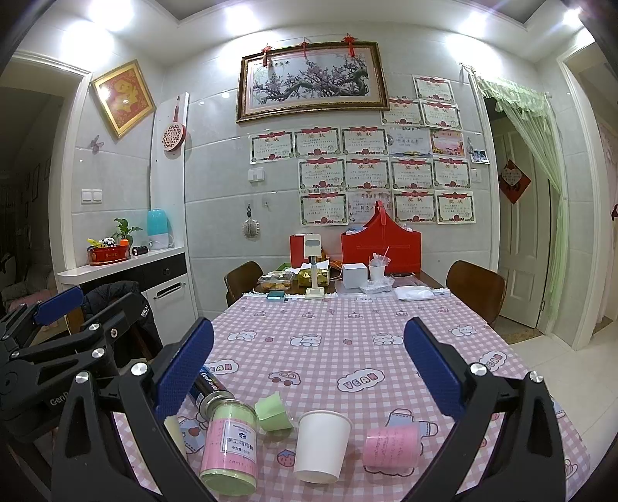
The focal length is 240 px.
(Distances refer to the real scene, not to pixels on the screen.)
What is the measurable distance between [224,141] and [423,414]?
166.5 cm

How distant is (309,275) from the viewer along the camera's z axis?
103.4 centimetres

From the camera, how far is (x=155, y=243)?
54.70 inches

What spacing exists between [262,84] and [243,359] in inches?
62.06

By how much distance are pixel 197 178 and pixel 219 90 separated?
671mm

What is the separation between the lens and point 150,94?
127.5 centimetres

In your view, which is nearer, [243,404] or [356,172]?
[243,404]

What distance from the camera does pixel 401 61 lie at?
1125 mm

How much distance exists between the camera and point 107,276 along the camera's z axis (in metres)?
0.86

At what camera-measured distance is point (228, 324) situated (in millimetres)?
675

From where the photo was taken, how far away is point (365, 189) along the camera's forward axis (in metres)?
1.32

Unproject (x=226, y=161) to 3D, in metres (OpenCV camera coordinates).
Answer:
(-0.538, -0.586, 1.416)

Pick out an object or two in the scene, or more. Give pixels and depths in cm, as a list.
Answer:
- white paper cup [321,446]: 20.7 cm
- pink roll [392,446]: 19.5 cm
- green paper cup [274,411]: 27.6 cm
- pink-and-green can [230,450]: 18.7 cm
- red bag [381,245]: 114.8 cm
- pink checked tablecloth [332,348]: 53.5 cm

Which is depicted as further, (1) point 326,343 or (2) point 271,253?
(2) point 271,253

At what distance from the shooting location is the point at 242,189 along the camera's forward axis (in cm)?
142.6

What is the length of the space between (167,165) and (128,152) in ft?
1.10

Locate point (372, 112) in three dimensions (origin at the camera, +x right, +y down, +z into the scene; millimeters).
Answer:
(386, -840, 1231)

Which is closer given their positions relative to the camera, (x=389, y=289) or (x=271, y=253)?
(x=389, y=289)
